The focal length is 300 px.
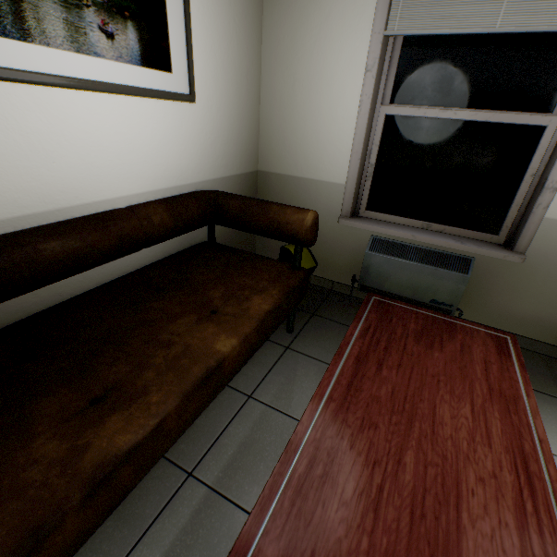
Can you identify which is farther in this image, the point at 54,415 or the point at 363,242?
the point at 363,242

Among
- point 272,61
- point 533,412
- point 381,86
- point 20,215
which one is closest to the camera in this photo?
point 533,412

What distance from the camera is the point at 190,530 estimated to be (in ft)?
3.81

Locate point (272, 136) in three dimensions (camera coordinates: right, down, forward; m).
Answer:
(-0.05, -1.25, 2.61)

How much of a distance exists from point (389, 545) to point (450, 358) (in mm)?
869

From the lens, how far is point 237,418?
161cm

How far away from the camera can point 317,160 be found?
251cm

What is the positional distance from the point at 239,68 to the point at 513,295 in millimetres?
2660

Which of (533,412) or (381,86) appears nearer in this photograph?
(533,412)

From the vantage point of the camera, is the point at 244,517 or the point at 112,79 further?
the point at 112,79

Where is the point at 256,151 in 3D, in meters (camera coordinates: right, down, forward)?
(-0.20, -1.15, 2.69)

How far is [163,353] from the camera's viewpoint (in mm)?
1247

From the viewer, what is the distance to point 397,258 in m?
2.39

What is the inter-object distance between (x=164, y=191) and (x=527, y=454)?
7.08 ft

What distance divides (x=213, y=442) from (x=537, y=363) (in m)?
2.36

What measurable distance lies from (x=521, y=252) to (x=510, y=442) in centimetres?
159

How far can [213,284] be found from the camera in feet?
5.84

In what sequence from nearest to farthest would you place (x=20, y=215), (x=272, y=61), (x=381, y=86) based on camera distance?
(x=20, y=215)
(x=381, y=86)
(x=272, y=61)

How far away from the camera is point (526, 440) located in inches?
39.8

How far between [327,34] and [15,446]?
2.80 meters

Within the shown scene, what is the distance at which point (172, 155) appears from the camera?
1890mm

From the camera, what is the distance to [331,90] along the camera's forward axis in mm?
2255

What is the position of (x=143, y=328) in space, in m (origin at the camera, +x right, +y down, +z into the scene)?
(-0.62, 0.23, 1.38)
